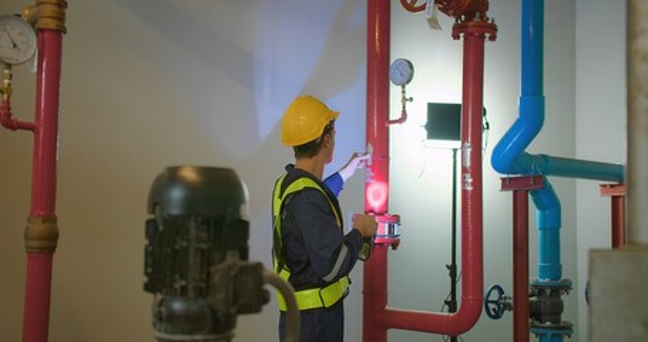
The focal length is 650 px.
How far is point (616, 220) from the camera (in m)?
3.266
